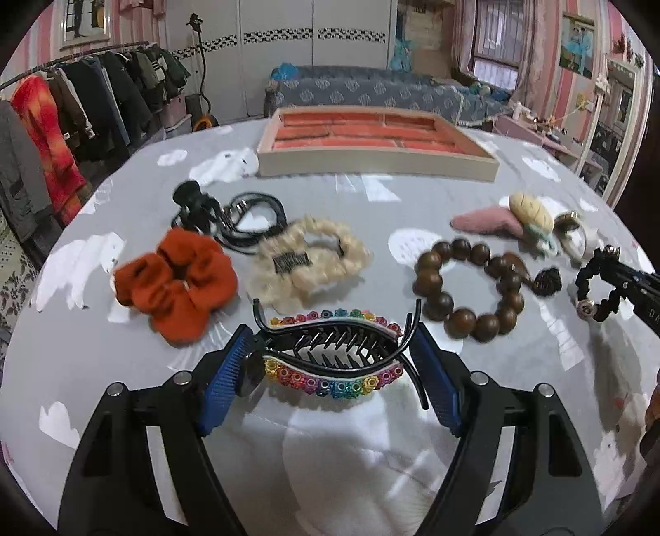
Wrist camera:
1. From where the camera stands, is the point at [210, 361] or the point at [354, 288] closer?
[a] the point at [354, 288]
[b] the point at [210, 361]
[b]
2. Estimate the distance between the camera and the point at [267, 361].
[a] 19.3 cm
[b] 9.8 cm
[b]
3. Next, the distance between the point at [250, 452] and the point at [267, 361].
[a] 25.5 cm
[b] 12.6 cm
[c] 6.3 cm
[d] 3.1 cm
[c]
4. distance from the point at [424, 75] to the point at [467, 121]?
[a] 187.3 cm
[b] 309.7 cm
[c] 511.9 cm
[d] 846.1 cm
[a]
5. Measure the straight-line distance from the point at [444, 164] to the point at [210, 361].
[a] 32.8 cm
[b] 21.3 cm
[a]
